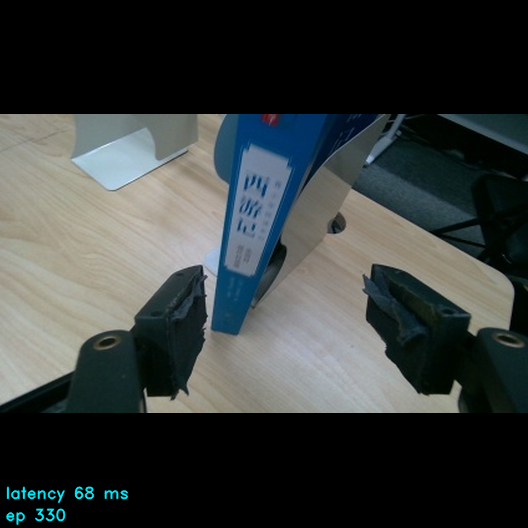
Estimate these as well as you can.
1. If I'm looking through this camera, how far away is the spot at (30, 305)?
roughly 25.6 centimeters
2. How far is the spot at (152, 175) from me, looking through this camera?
roughly 37.2 centimeters
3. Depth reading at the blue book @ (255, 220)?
roughly 13.7 centimeters
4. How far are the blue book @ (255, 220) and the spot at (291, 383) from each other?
roughly 18.0 centimeters
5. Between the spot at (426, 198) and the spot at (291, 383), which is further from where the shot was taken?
the spot at (426, 198)
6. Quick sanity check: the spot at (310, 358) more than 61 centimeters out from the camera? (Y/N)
N
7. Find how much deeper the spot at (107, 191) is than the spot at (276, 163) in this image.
roughly 23.3 centimeters
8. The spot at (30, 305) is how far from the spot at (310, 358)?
roughly 27.4 centimeters
